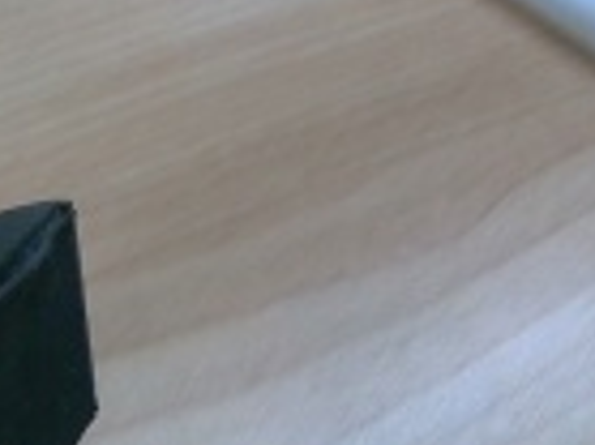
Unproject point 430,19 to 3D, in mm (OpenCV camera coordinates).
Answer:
(26, -39, 181)

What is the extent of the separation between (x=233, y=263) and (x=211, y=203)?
0.012m

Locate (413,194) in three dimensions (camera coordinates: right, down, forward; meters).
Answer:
(0.020, -0.005, 0.160)

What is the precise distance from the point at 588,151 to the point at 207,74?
0.071 meters

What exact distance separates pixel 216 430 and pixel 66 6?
93 mm

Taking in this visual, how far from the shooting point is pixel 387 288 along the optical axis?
15.0cm

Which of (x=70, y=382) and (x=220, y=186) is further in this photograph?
(x=220, y=186)

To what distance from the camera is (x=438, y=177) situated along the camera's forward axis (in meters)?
0.161

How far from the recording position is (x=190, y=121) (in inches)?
6.71

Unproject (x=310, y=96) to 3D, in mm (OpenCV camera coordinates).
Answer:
(3, -23, 172)

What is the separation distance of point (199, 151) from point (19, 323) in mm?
86

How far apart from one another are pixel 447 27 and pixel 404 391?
0.075m

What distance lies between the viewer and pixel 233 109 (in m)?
0.172

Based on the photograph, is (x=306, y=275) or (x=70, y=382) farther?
(x=306, y=275)

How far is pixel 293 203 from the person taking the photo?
16.0 cm

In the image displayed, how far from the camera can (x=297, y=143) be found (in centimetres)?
16.6

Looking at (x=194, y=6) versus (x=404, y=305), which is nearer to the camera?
(x=404, y=305)

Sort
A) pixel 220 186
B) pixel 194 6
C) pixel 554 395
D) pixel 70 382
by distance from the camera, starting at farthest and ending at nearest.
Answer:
pixel 194 6, pixel 220 186, pixel 554 395, pixel 70 382

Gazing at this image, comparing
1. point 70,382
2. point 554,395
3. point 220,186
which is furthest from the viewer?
point 220,186

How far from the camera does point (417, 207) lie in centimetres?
15.8

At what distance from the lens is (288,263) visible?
0.154 m

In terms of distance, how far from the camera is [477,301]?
148 millimetres
